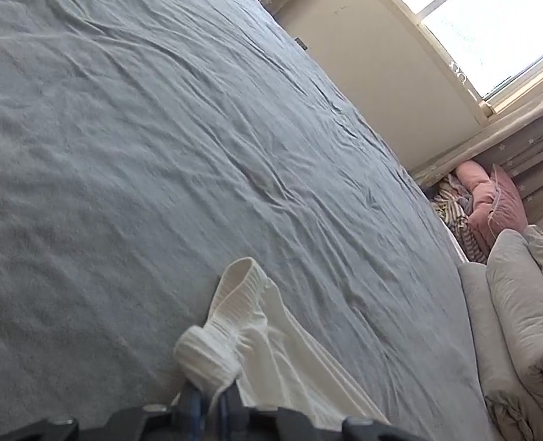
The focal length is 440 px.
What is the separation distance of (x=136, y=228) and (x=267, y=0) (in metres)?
2.304

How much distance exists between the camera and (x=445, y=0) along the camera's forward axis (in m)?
2.219

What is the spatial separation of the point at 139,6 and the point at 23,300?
548 mm

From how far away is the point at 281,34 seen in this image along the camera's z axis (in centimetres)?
135.6

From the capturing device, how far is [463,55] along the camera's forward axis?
93.02 inches

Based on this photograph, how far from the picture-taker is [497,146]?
2208mm

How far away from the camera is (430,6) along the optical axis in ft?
7.371

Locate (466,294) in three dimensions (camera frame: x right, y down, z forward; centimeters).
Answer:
(55.8, 19.0, 113.8)

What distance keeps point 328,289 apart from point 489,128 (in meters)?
2.239

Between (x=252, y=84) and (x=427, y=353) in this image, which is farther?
(x=252, y=84)

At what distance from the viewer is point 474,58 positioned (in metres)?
2.357

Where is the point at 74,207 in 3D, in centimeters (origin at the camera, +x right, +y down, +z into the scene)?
(-12.4, -1.0, 25.6)

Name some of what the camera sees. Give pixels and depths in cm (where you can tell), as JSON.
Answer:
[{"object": "grey bed", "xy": [97, 108], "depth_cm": 34.8}, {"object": "long white garment", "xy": [289, 370]}]

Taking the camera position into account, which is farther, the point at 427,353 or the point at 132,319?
the point at 427,353

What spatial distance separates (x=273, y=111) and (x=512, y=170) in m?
2.093

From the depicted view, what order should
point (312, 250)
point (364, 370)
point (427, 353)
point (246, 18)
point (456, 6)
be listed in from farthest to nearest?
point (456, 6) > point (246, 18) > point (427, 353) > point (312, 250) > point (364, 370)

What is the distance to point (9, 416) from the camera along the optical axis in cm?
15.3

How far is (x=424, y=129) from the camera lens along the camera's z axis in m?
2.430
